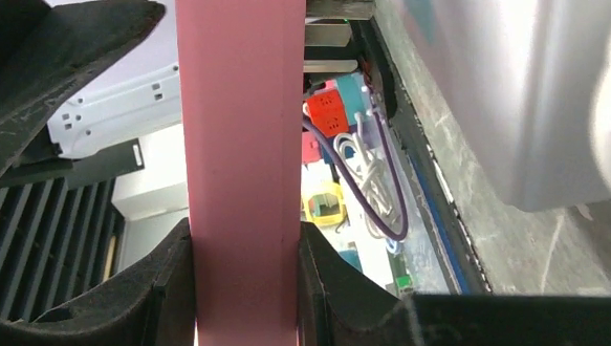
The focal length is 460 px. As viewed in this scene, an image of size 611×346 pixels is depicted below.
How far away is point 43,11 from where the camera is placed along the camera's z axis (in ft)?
0.55

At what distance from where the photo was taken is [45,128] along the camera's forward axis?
44.9 centimetres

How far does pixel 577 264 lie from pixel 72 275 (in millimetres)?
3940

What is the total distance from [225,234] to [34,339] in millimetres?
80

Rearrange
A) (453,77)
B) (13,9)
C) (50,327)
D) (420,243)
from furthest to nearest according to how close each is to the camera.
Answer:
(420,243) → (13,9) → (453,77) → (50,327)

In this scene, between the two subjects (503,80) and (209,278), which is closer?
(503,80)

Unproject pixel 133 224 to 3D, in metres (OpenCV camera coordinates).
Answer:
(-1.592, 0.480, 4.094)

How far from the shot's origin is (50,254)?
11.140 ft

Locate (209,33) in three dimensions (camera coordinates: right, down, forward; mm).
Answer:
(-22, -32, 103)

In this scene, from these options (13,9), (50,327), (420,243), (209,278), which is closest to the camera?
(50,327)

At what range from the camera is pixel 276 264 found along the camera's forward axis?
12.5 cm

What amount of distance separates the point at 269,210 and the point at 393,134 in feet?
1.21

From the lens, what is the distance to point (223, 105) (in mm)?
109

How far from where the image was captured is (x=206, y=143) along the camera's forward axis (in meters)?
0.11

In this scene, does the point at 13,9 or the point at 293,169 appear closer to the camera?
the point at 293,169

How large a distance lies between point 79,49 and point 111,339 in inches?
3.91

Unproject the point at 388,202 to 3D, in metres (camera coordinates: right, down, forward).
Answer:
(0.114, 0.042, 0.644)

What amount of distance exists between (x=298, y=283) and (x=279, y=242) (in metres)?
0.01

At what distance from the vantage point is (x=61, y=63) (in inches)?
5.12

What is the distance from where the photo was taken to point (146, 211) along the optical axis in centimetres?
408.2

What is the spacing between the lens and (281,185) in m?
0.12

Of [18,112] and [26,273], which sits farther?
[26,273]

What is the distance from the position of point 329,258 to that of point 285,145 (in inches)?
1.17
